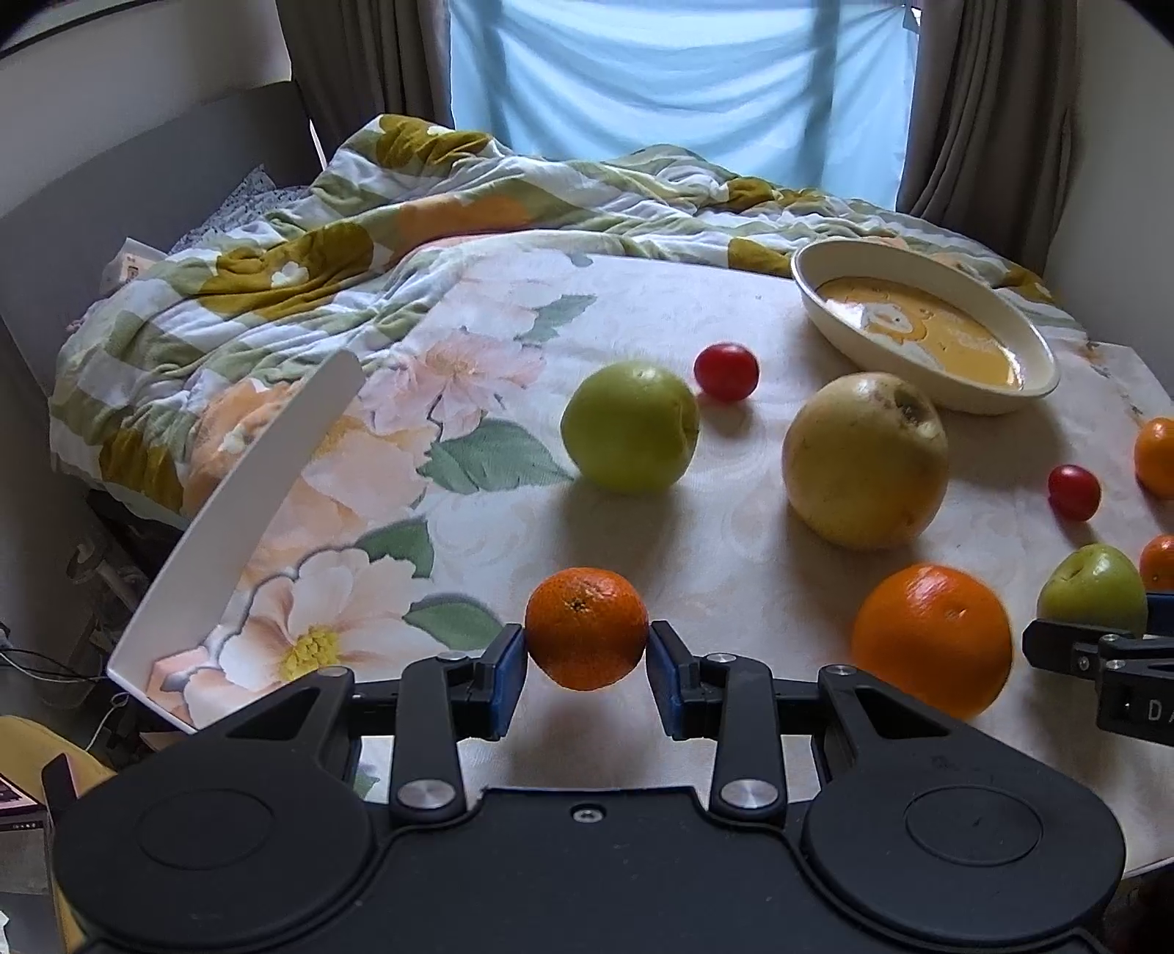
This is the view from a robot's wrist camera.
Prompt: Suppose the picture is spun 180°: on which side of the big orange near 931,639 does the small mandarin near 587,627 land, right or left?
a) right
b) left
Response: a

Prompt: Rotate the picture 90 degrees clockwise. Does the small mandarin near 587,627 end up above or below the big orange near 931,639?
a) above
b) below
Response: a

